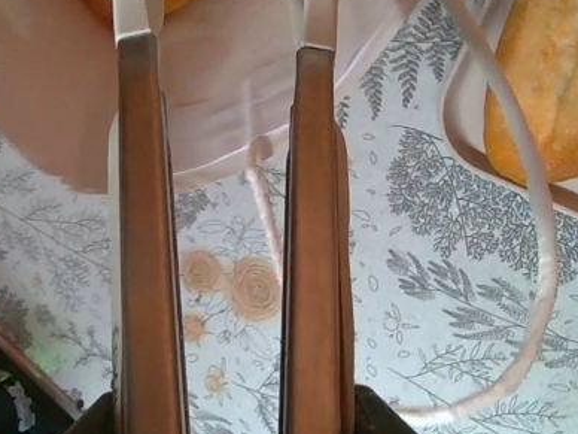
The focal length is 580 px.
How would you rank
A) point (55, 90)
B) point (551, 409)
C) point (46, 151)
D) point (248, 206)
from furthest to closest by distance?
point (248, 206)
point (551, 409)
point (55, 90)
point (46, 151)

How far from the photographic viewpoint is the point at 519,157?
266 millimetres

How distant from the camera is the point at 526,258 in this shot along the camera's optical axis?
0.989 ft

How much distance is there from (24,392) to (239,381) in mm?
183

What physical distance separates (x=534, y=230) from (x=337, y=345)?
0.802ft

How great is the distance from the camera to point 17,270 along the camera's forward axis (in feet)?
1.460

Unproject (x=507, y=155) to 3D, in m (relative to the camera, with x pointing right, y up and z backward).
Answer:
(0.097, 0.027, -0.271)

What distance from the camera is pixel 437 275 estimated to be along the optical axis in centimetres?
31.8

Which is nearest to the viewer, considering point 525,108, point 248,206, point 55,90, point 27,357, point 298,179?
point 298,179

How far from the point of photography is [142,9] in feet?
0.332

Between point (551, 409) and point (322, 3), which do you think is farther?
point (551, 409)

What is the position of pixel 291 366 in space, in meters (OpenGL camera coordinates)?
(0.000, -0.021, -0.081)

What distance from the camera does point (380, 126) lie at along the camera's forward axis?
12.90 inches

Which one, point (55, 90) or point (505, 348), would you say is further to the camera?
point (505, 348)

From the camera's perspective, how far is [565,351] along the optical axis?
296mm

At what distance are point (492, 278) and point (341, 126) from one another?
0.375 ft

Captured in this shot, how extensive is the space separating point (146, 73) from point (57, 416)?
0.398 m

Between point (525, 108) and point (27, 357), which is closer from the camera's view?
point (525, 108)

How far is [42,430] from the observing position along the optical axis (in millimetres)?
422

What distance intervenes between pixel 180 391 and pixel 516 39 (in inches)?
9.14

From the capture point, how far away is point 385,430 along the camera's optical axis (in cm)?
7.6

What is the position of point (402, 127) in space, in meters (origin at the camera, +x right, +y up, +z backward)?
(0.061, 0.048, -0.323)

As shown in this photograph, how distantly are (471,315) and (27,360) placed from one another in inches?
13.12
